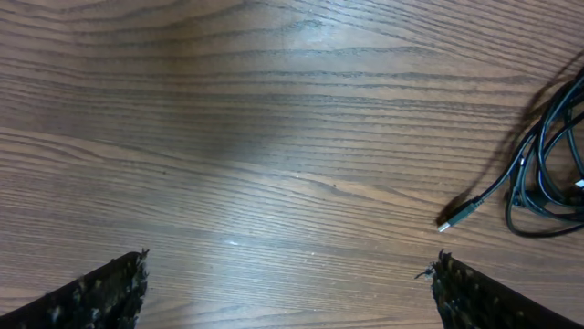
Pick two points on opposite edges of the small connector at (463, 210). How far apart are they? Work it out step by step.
True size ≈ 4.7 cm
Opposite edges: (439, 227), (480, 199)
Size in pixels = sqrt((480 - 439)^2 + (227 - 199)^2) = 50 px
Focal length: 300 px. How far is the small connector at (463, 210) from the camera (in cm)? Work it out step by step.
Distance = focal length * true size / size in pixels = 300 * 4.7 / 50 = 28.2 cm
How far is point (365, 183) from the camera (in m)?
0.269
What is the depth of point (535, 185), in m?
0.288
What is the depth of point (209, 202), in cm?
26.1
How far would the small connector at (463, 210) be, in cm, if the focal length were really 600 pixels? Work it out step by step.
Distance = focal length * true size / size in pixels = 600 * 4.7 / 50 = 56.4 cm
